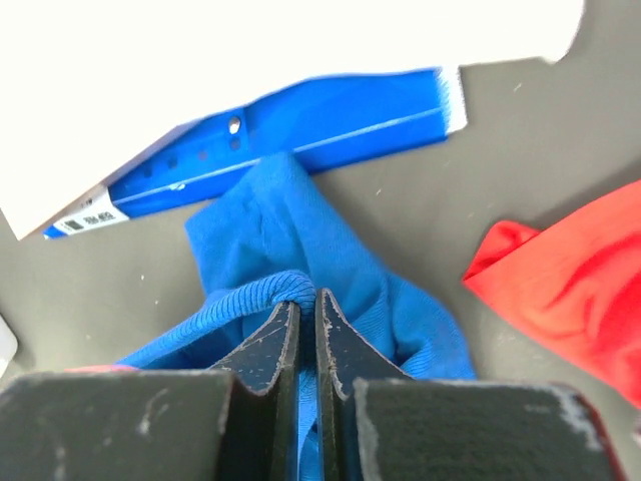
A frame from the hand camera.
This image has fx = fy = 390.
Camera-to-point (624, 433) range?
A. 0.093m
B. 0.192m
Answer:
B.
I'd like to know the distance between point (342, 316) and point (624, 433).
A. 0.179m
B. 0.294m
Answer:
A.
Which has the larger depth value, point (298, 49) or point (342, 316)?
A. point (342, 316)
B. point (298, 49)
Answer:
B.
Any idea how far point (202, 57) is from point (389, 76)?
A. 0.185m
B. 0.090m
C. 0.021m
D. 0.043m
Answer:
B.
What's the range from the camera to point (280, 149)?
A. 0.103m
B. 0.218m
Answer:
B.
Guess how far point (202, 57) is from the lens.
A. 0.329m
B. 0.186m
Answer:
B.
